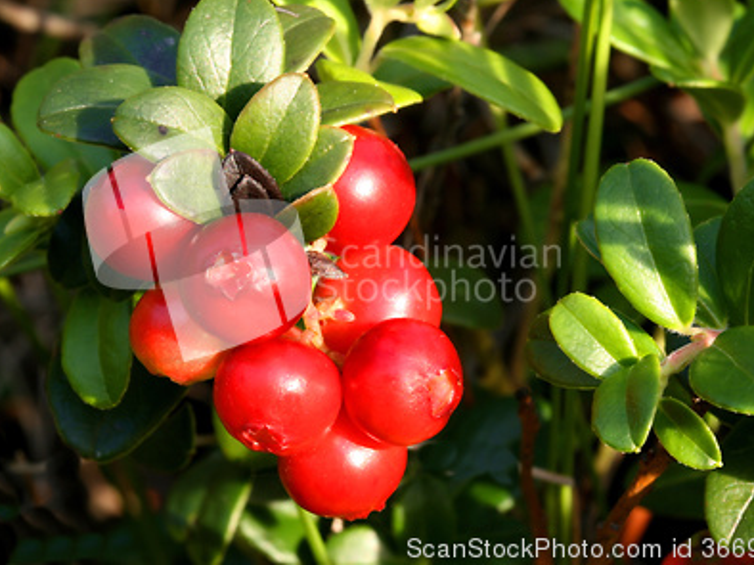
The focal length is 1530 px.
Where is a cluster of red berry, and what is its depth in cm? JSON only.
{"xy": [280, 364], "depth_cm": 8.9}
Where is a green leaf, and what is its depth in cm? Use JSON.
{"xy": [481, 75], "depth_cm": 10.5}
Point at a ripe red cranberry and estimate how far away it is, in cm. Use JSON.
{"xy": [245, 278], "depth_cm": 8.7}
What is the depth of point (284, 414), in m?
0.088
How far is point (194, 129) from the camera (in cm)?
9.3
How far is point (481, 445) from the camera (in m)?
0.126
